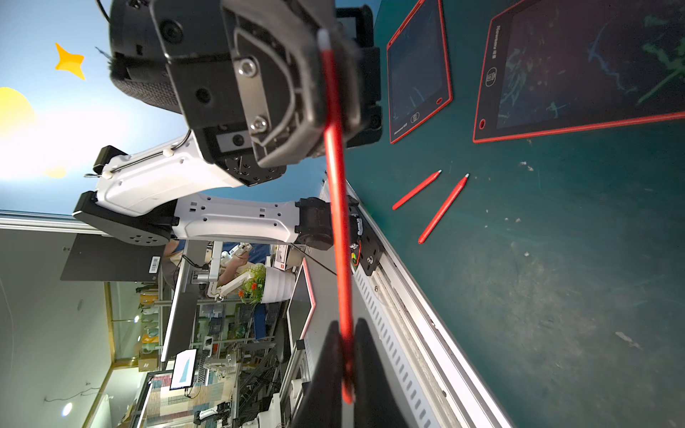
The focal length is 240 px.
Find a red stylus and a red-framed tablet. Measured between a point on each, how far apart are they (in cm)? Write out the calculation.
Red stylus: at (462, 183), depth ≈ 30.0 cm
Red-framed tablet: at (583, 67), depth ≈ 20.5 cm
Gap in the image plane ≈ 10.3 cm
Depth gap = 30.0 - 20.5 = 9.5 cm
Distance = √(gap in the image plane² + depth gap²) = √(10.3² + 9.5²) = 14.0 cm
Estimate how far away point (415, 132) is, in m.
0.40
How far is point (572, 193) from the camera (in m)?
0.20
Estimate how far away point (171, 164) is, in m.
0.27
